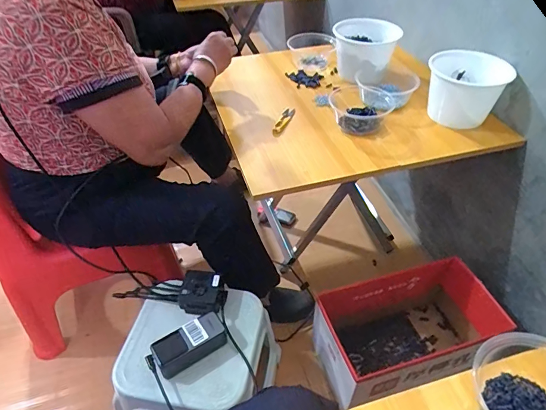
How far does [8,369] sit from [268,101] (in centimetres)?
103.5

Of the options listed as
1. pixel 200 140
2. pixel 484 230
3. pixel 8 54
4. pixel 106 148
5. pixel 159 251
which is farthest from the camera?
pixel 200 140

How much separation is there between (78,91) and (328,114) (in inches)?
20.81

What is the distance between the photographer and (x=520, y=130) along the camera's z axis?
857 mm

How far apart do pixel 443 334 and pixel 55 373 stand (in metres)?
1.019

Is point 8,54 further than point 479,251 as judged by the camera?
No

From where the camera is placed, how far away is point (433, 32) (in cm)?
110.8

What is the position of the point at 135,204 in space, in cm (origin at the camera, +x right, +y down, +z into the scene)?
(-28.7, -0.1, 83.8)

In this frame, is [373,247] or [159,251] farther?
[373,247]

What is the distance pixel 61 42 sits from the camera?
68.0 centimetres

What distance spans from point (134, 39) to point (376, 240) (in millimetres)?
1404

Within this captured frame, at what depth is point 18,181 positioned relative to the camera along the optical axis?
0.855 m

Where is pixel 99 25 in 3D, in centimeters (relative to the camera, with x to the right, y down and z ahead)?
(-32.1, -33.3, 74.5)

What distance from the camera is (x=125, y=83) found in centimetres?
73.9

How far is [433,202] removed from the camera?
4.052 ft

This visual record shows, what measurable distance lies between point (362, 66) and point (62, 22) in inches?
26.18

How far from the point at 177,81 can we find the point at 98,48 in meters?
0.204

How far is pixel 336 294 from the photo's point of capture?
955mm

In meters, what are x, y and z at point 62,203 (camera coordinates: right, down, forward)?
(-0.436, -0.003, 0.834)

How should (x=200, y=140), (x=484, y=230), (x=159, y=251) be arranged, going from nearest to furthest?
1. (x=159, y=251)
2. (x=484, y=230)
3. (x=200, y=140)

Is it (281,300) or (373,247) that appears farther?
(373,247)

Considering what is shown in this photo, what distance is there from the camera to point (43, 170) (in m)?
0.813

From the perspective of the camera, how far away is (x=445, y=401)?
459mm
